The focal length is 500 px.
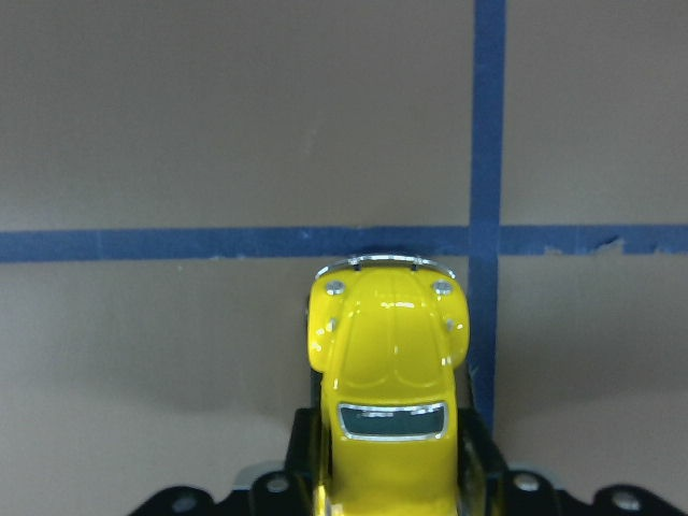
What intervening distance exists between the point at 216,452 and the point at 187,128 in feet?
0.35

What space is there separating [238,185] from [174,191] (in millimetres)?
20

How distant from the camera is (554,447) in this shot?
174 millimetres

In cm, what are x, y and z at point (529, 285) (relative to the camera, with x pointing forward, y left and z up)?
(16.4, -6.0, -0.9)

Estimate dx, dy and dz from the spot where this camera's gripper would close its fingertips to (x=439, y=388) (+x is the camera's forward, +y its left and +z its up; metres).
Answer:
(-0.025, -0.013, 0.023)

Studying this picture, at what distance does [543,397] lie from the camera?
17.1 centimetres

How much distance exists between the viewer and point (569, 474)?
176 millimetres

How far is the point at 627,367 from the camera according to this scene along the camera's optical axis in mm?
171

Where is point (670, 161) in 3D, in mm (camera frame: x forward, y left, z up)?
(162, -105, 31)

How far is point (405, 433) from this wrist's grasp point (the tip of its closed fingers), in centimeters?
3.1

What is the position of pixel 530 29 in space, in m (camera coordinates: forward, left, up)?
(0.153, -0.056, 0.070)

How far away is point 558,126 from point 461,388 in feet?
0.30

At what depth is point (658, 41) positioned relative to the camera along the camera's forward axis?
0.16 meters

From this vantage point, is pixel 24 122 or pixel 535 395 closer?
pixel 24 122

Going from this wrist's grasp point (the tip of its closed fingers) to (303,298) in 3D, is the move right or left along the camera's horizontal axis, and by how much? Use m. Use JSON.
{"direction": "left", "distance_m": 0.027}

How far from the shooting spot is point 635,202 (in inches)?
6.42

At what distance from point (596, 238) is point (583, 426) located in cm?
6.6

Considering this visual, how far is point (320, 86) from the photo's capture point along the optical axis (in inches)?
5.98

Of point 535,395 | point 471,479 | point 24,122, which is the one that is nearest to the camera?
point 471,479

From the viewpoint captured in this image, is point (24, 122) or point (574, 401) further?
point (574, 401)

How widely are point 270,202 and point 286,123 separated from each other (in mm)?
25

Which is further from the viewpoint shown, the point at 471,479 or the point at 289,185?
the point at 289,185

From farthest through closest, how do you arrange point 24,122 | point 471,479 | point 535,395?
point 535,395
point 24,122
point 471,479

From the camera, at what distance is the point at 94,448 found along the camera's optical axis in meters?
0.16

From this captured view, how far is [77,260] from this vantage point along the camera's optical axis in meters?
0.16

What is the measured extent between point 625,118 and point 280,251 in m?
0.12

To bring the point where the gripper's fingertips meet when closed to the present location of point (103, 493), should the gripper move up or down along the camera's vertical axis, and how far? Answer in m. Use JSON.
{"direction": "down", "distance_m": 0.021}
